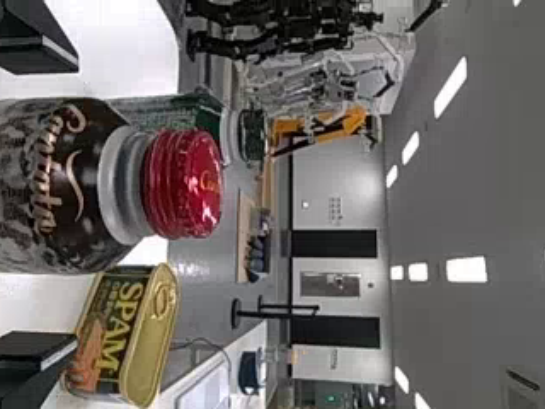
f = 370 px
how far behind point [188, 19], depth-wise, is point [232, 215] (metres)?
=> 1.50m
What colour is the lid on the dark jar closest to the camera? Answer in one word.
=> Red
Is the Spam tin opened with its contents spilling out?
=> No, it's closed.
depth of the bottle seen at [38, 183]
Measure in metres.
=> 0.11m
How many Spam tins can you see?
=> There is one Spam tin.
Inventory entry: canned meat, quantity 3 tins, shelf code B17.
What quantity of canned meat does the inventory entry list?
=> 3 tins
